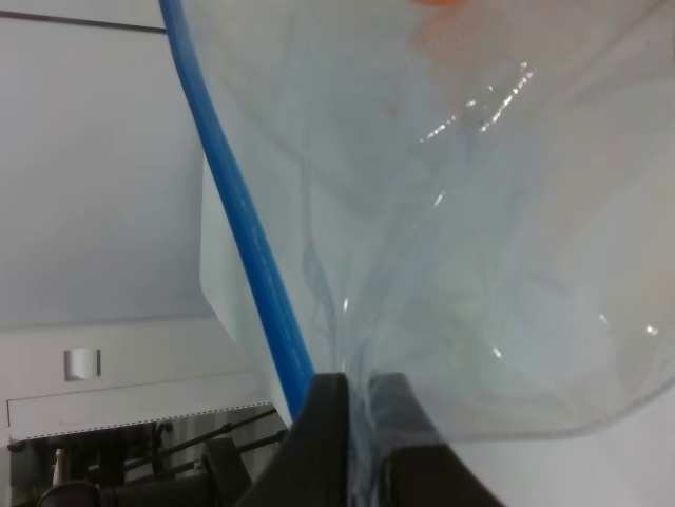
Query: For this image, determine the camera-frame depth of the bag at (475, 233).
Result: 0.307 m
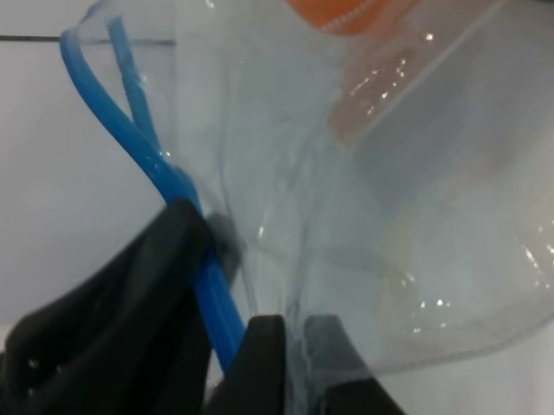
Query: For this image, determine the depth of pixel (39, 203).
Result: 0.806 m
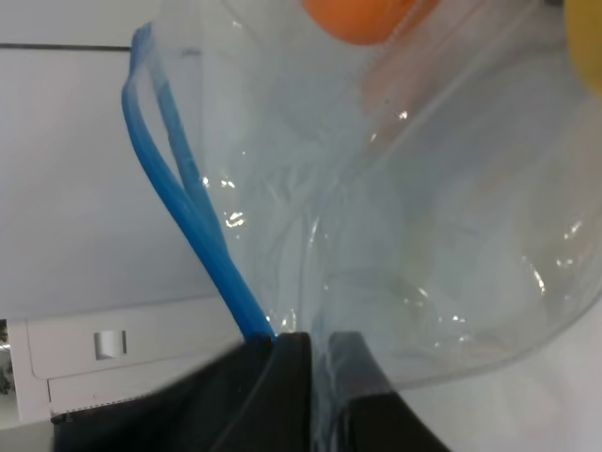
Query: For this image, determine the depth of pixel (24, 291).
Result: 0.880 m
